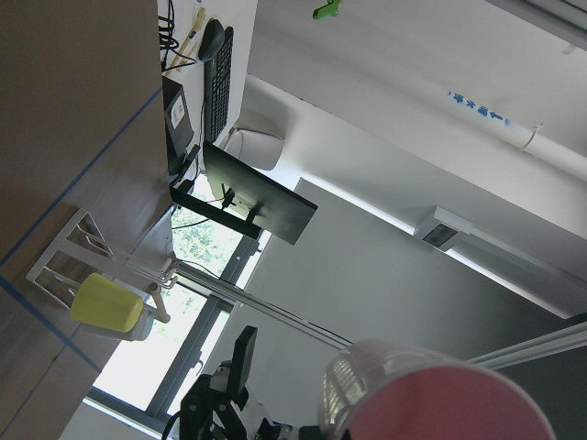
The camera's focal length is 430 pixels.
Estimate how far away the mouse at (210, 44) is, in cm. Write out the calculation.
Actual size ≈ 10.3 cm
Endpoints: (205, 61), (219, 21)
Apparent size = √((219 - 205)² + (61 - 21)²) = 42 px
Distance = focal length · actual size / apparent size = 430 · 10.3 / 42 = 105.5 cm
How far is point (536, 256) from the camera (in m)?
2.61
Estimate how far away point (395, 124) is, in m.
2.38
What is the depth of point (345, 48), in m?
2.40
